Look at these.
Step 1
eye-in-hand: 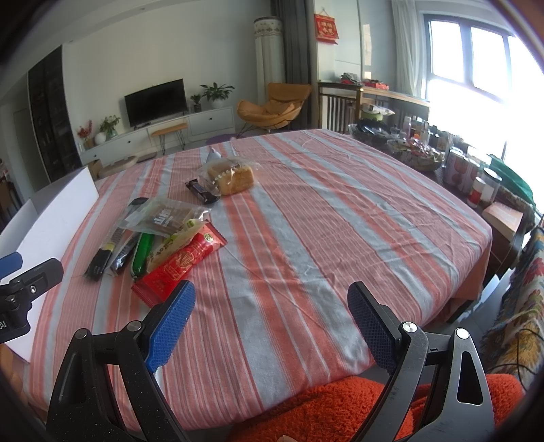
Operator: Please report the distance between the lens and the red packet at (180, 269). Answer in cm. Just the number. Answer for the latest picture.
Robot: 22.7
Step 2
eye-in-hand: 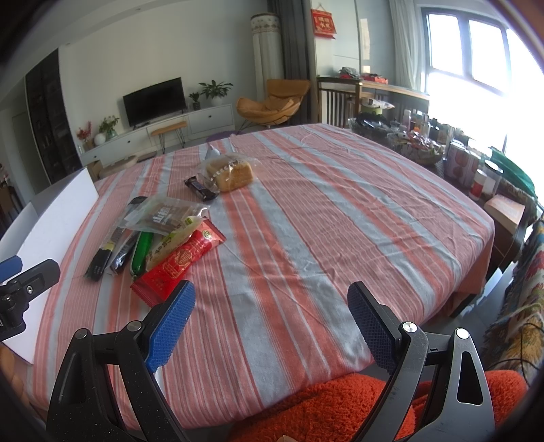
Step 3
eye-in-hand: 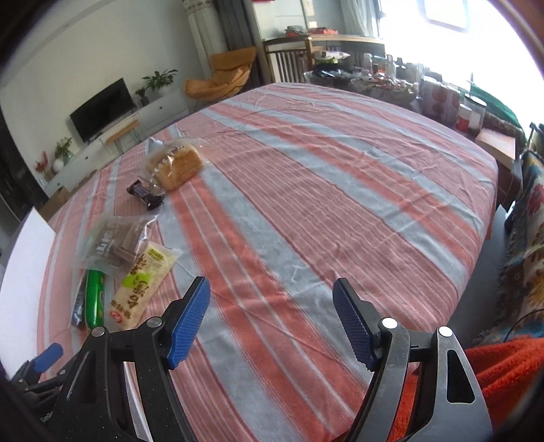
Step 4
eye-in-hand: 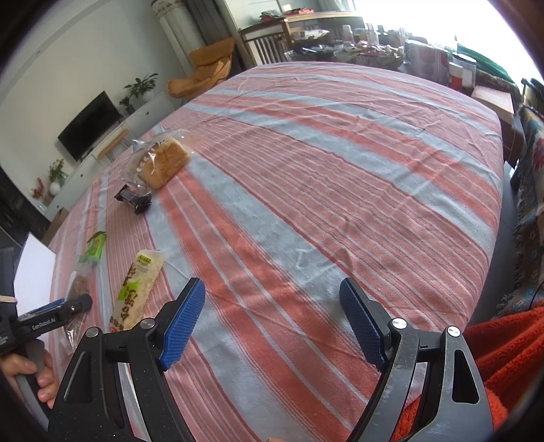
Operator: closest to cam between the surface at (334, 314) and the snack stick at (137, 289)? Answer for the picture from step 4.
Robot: surface at (334, 314)
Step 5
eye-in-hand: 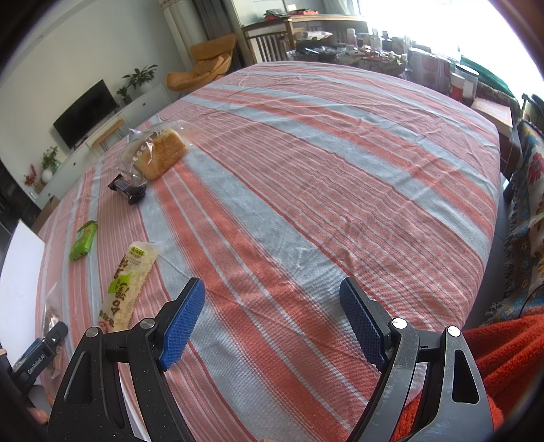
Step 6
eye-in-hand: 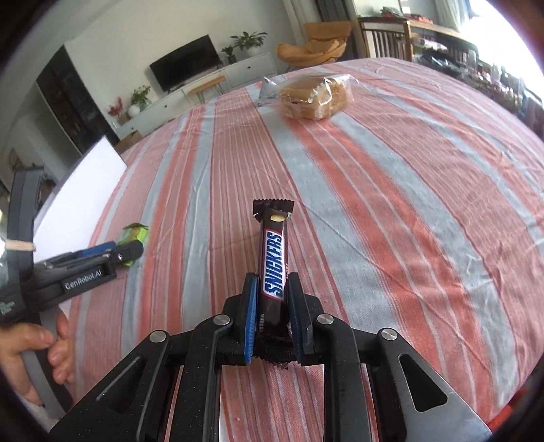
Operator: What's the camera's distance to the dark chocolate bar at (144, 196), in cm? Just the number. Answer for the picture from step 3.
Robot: 27.0
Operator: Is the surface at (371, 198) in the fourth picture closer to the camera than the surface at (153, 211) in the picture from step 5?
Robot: Yes.
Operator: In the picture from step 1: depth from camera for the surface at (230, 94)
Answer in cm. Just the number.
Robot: 255.4
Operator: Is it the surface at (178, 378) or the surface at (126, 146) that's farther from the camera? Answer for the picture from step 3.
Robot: surface at (126, 146)
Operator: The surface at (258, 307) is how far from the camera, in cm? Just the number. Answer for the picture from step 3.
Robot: 15.6
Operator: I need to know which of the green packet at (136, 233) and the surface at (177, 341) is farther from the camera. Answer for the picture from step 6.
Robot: green packet at (136, 233)
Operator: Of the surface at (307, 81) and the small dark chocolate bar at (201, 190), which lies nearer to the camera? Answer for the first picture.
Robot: small dark chocolate bar at (201, 190)
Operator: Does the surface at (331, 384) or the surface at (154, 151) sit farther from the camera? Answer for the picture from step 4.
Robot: surface at (154, 151)
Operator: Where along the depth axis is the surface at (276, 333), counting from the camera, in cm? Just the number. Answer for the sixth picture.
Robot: 8.8
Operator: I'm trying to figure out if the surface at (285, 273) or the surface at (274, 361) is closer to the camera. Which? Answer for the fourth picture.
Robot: surface at (274, 361)
